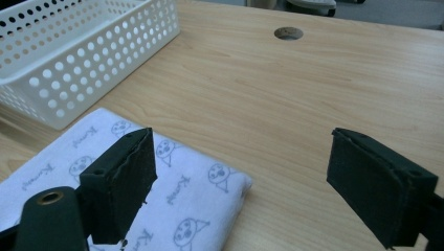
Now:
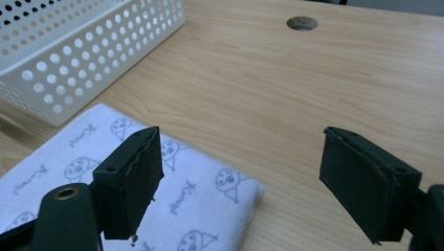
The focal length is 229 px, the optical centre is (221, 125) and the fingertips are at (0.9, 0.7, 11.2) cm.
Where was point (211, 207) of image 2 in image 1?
[204, 197]
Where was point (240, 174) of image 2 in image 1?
[230, 168]
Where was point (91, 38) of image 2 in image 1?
[93, 47]
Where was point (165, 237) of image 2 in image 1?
[163, 225]
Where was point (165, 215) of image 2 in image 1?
[163, 206]
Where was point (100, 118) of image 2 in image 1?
[101, 121]
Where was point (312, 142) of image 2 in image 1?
[296, 141]
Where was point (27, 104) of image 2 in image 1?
[33, 108]
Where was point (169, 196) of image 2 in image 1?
[166, 188]
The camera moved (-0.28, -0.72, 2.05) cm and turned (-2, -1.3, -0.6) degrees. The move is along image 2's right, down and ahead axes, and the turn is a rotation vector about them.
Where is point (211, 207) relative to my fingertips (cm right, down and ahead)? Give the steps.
Same point in image 1: (204, 197)
Lens distortion: small
With the camera's turn undone = (204, 197) rotated by (2, 1.3, 0.6) degrees = (209, 188)
Parallax in y = 188 - 207 = -19 px
Pixels from centre = 188 - 125 = 63 px
Depth = (focal length * move down - pixels from centre * move ahead) / parallax = (229 * (-0.72) - 63 * 2.05) / (-19) = (-164.88 - 129.15) / (-19) = -294.03 / (-19) = 15.5 cm
Right of the camera = (x - centre x) * depth / focal length = (211 - 221) * 15.5 / 229 = -0.7 cm
Down from the camera = (y - centre y) * depth / focal length = (207 - 125) * 15.5 / 229 = 5.6 cm
Offset = (right, down, depth) - fingertips = (-0.7, 5.6, 15.5) - (0.9, 0.7, 11.2) = (-1.6, 4.9, 4.3) cm
If I closed now, would that point be between the fingertips? no
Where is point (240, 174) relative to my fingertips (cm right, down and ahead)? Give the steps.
Same point in image 1: (230, 168)
Lens distortion: small
With the camera's turn undone = (230, 168) rotated by (2, 1.3, 0.6) degrees = (235, 160)
Parallax in y = 160 - 174 = -14 px
Pixels from centre = 160 - 125 = 35 px
Depth = (focal length * move down - pixels from centre * move ahead) / parallax = (229 * (-0.72) - 35 * 2.05) / (-14) = (-164.88 - 71.75) / (-14) = -236.63 / (-14) = 16.9 cm
Right of the camera = (x - centre x) * depth / focal length = (240 - 221) * 16.9 / 229 = 1.4 cm
Down from the camera = (y - centre y) * depth / focal length = (174 - 125) * 16.9 / 229 = 3.6 cm
Offset = (right, down, depth) - fingertips = (1.4, 3.6, 16.9) - (0.9, 0.7, 11.2) = (0.5, 2.9, 5.7) cm
If I closed now, would that point be between the fingertips? no
